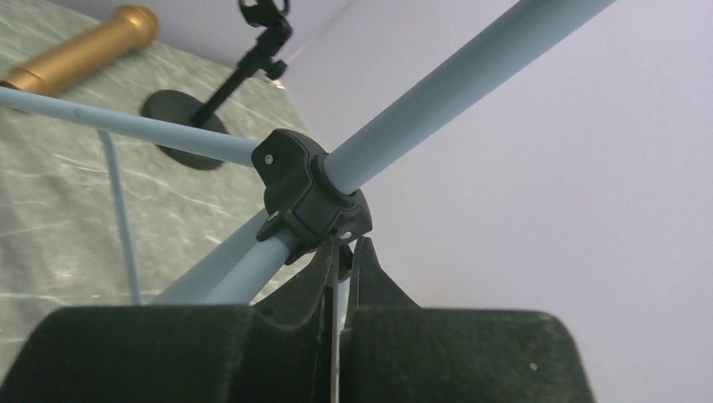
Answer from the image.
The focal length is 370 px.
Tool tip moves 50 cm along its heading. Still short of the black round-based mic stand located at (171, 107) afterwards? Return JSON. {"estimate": false}
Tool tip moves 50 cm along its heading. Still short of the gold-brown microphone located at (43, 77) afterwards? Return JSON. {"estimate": false}
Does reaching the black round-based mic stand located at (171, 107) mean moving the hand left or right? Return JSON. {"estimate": "left"}
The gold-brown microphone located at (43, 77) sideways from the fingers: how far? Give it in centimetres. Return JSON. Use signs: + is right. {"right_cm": -28}
